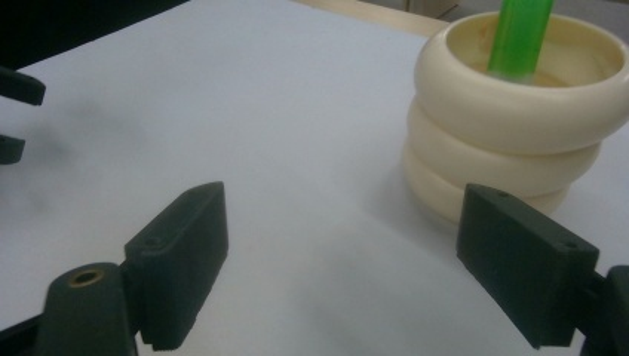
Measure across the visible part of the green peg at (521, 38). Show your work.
Actual size ≈ 2.4 cm
Edge pixels: (496, 32), (542, 44)
Size in the image = √((542 - 496)² + (44 - 32)²) = 48 px
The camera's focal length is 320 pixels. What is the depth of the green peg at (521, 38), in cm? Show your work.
Distance from the camera = focal length · actual size / size in the image = 320 · 2.4 / 48 = 16.0 cm
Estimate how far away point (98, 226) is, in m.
0.24
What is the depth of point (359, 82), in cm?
33.1
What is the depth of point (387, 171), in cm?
25.0
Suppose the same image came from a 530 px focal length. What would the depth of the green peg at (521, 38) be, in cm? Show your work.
Distance from the camera = focal length · actual size / size in the image = 530 · 2.4 / 48 = 26.5 cm
